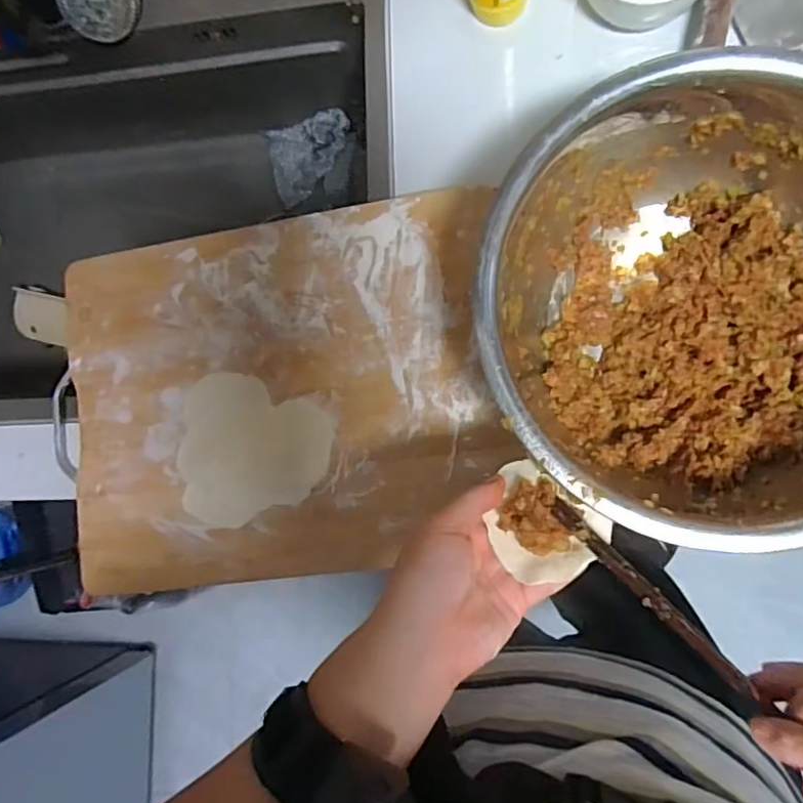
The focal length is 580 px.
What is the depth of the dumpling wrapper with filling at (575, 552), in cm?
34.5
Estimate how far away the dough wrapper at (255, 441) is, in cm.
47.5
